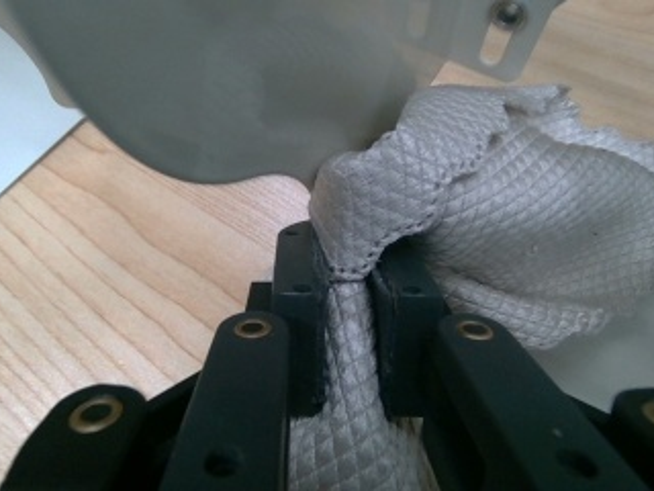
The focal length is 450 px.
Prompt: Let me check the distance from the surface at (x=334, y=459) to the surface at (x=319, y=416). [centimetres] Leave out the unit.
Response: 0.7

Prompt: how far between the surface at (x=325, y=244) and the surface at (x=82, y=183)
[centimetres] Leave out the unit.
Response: 11.2

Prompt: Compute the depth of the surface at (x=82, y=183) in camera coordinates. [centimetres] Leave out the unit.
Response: 15.6

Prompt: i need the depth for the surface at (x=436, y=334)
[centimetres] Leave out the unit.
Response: 7.4

